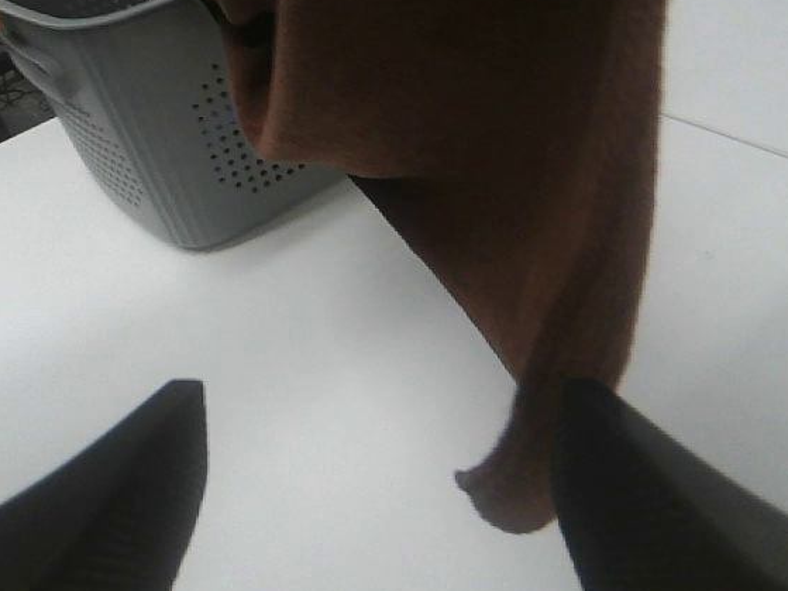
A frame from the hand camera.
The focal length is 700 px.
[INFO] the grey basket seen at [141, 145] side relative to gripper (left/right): left
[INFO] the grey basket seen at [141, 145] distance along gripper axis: 12.3 inches
